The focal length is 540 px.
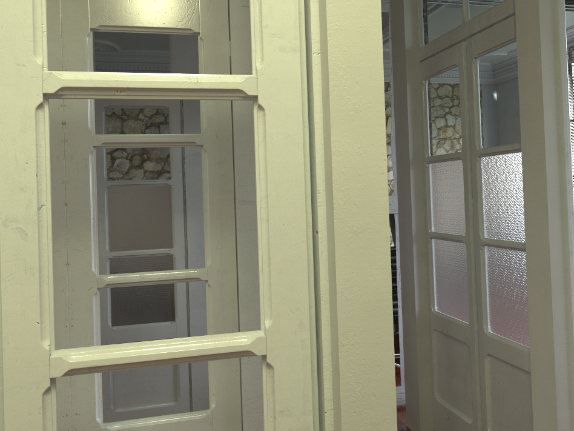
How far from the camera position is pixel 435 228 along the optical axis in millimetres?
3065

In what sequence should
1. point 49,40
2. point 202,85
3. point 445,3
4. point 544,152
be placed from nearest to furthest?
point 202,85, point 49,40, point 544,152, point 445,3

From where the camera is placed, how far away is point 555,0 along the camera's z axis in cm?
203

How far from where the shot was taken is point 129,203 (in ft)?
10.3

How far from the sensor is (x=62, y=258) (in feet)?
5.35

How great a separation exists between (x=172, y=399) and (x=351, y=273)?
265 cm

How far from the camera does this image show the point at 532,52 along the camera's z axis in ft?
6.79

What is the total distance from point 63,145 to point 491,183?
74.1 inches

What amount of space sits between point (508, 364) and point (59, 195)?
6.74 ft

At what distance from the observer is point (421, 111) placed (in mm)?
3106

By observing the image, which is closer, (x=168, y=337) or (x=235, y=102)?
(x=235, y=102)

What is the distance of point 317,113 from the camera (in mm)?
925

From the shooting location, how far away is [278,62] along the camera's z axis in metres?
0.90

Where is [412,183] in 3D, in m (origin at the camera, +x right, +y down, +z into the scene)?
(0.73, -0.18, 3.12)

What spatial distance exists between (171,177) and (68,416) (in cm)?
174

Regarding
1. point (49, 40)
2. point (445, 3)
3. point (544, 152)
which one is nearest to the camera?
point (49, 40)

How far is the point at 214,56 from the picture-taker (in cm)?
172

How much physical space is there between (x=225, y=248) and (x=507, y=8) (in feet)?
5.41

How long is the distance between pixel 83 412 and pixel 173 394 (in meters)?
1.64

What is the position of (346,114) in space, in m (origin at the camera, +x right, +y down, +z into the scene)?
(0.10, -0.17, 0.90)

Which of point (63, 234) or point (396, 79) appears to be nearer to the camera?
point (63, 234)

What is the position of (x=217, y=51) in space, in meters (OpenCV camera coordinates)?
(-0.23, -0.54, 1.72)

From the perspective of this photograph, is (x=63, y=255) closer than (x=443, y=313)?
Yes
